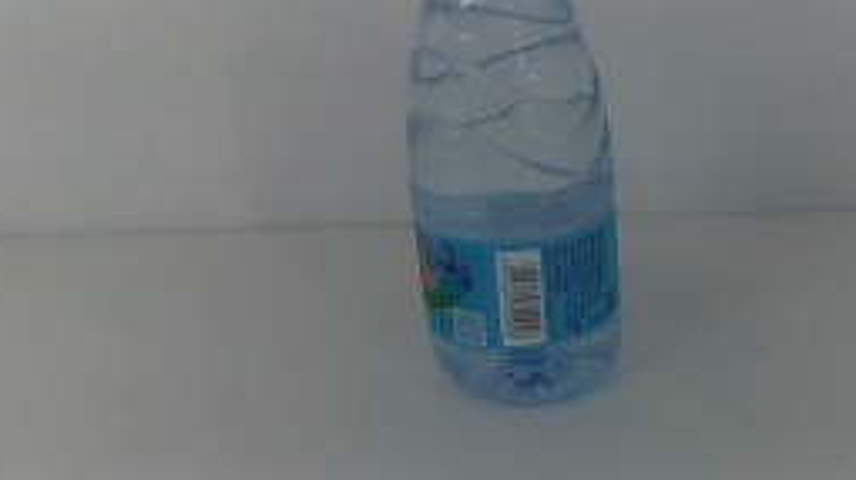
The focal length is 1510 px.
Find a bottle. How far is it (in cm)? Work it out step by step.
Pixel: (508, 132)
Endpoints: (407, 141), (605, 127)
Apparent span = sqrt((605 - 407)**2 + (141 - 127)**2) = 198 px
Actual span ~ 6.2 cm
Depth = focal length * actual span / apparent span = 1510 * 6.2 / 198 = 47.3 cm
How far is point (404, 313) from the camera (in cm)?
56.9
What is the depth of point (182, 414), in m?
0.51
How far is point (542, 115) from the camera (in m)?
0.46
